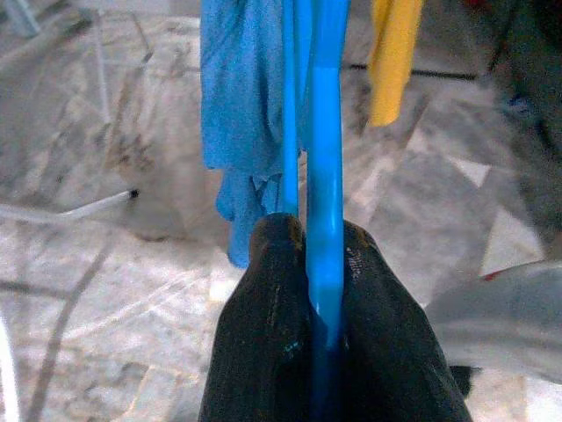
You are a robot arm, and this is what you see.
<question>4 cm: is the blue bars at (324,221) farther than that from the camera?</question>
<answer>yes</answer>
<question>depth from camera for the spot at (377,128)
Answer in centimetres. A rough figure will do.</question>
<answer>Maybe 117 cm.</answer>
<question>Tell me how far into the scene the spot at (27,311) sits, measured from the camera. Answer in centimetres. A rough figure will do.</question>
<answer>Estimated at 79 cm.</answer>
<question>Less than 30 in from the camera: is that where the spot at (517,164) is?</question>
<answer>no</answer>
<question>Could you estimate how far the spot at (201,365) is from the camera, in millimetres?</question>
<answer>Looks like 741 mm.</answer>
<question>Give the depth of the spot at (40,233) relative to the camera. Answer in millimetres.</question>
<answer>Roughly 893 mm.</answer>
